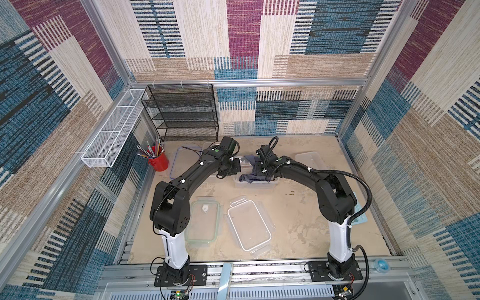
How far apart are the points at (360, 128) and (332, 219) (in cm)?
73.6
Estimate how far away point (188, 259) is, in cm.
66.4
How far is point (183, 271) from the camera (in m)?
0.65
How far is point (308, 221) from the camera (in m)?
0.89
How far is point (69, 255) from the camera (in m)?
0.62
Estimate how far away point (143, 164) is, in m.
1.10
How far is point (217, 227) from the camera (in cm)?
85.8
